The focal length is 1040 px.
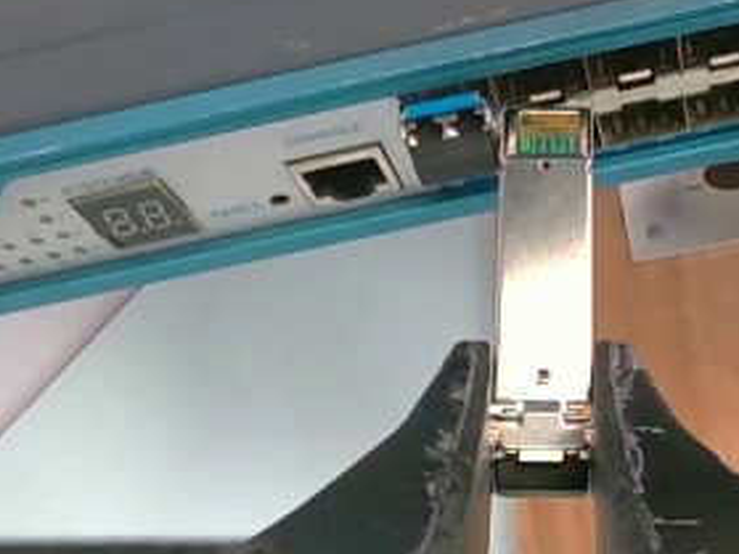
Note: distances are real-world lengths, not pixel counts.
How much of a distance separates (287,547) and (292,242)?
0.113 metres

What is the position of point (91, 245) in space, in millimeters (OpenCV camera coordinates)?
(-48, -6, 194)

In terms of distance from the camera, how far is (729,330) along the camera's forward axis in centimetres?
42.3

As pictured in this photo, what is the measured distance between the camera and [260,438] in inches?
19.40

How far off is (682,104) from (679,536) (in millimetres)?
101

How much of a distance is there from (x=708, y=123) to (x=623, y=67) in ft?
0.069

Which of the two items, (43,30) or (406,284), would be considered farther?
(406,284)

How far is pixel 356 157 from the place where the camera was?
0.570ft

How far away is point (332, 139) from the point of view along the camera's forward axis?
0.170 m

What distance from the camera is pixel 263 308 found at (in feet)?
1.732

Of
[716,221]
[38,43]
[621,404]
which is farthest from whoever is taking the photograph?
[716,221]

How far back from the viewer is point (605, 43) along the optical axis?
14.4 cm

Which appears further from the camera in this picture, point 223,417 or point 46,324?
point 46,324

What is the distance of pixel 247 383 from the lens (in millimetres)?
510

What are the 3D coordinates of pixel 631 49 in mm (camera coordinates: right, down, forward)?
(40, -35, 153)

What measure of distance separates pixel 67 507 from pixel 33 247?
343 mm

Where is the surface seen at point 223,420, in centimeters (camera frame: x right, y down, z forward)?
(-6.6, 6.7, 50.5)

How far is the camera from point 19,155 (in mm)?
165

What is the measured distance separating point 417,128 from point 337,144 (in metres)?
0.020

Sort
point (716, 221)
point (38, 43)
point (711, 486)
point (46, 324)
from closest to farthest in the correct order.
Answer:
point (711, 486), point (38, 43), point (716, 221), point (46, 324)

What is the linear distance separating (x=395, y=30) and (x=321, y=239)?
4.9cm

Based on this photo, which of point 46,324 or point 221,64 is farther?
point 46,324

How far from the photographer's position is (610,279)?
1.485 ft
